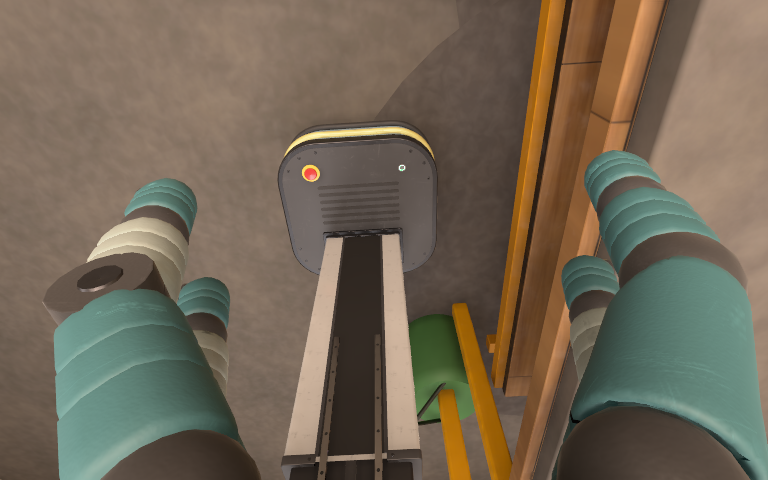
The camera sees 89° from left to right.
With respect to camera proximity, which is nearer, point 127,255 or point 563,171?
point 127,255

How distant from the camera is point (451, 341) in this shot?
1524 millimetres

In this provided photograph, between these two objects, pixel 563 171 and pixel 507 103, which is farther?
pixel 507 103

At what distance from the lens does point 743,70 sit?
13.82 inches

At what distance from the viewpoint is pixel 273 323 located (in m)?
1.668

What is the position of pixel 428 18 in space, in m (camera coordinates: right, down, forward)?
(0.122, -0.605, 1.067)

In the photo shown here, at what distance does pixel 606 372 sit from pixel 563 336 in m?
0.618

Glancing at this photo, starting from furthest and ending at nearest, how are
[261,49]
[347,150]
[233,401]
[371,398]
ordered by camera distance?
[233,401] → [261,49] → [347,150] → [371,398]

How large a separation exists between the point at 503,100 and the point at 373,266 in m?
0.655

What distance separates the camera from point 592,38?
2.324 ft

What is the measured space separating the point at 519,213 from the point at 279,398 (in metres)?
1.563

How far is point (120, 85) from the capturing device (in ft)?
3.758

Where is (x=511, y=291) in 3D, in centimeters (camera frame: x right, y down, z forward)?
(35.0, 14.2, 107.3)

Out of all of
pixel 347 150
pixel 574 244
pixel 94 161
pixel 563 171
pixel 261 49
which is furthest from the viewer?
pixel 94 161

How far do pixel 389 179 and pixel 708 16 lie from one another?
77.2cm

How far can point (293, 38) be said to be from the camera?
108.7 cm

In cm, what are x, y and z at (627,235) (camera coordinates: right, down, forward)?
(5.0, -0.1, 8.1)

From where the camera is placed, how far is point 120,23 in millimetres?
1061

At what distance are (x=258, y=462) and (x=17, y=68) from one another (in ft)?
7.004

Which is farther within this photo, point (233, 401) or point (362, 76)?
point (233, 401)

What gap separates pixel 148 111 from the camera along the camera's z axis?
46.72 inches

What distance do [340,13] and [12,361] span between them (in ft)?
6.806

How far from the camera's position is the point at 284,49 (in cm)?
110.2
